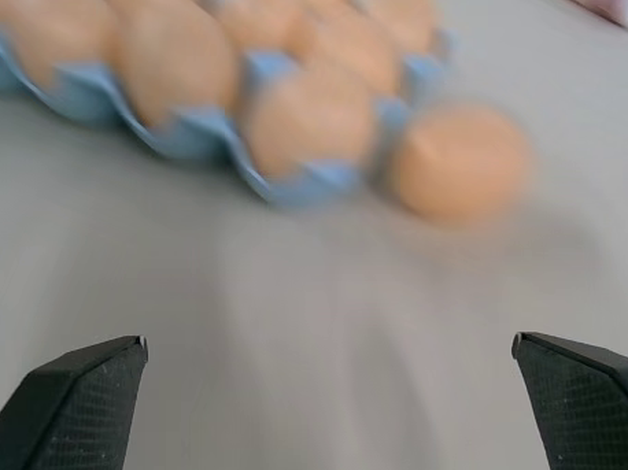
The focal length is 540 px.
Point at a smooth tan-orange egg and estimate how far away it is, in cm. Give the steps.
Location: (460, 167)
Opposite edges: (391, 163), (531, 163)
Size in the image = 531 − 391 = 140 px
Real size ≈ 5.3 cm
Depth = focal length × real size ÷ size in the image = 540 × 5.3 ÷ 140 = 20.4 cm
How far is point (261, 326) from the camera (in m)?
0.162
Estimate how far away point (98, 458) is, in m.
0.078
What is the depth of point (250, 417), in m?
0.142
